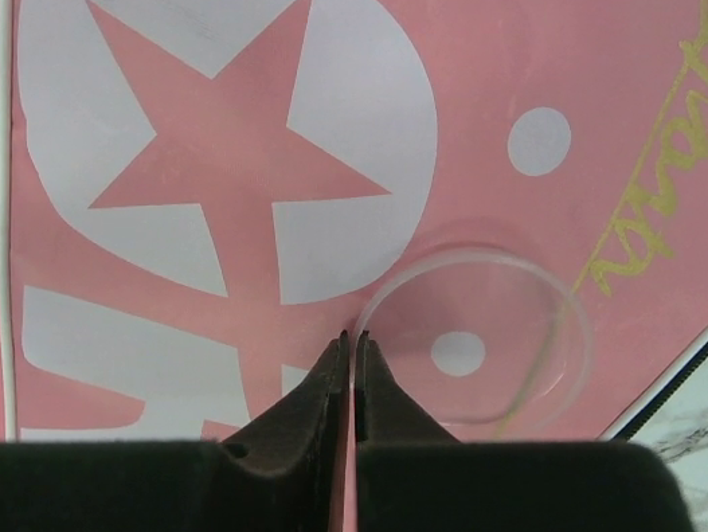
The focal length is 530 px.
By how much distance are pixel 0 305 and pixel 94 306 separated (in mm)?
32

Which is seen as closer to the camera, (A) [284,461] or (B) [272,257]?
(A) [284,461]

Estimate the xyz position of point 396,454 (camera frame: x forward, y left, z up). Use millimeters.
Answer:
(33, -3, -12)

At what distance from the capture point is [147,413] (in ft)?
0.547

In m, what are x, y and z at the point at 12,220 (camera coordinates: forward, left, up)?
(0.146, 0.093, 0.012)

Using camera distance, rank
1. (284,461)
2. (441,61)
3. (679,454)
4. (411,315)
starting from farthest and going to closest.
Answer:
(679,454) → (411,315) → (441,61) → (284,461)

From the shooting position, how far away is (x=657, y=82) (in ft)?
0.430

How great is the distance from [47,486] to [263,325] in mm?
119

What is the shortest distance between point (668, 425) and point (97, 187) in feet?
0.767

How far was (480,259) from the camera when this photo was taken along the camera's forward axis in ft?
0.476

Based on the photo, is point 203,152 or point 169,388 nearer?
point 203,152

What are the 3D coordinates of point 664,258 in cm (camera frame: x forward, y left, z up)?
(14.7, -8.9, 0.2)

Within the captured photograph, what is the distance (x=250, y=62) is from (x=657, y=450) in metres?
0.227

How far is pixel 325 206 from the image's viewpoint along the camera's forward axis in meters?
0.137

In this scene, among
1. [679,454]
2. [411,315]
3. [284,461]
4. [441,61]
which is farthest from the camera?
[679,454]

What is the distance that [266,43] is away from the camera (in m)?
0.121

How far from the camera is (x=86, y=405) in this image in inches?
6.65

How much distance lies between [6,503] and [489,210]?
0.127 m

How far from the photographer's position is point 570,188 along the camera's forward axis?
14.0 centimetres

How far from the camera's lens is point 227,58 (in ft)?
0.400

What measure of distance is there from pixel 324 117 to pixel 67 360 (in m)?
0.109

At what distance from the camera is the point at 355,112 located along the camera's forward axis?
12.8 cm

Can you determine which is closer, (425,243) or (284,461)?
(284,461)
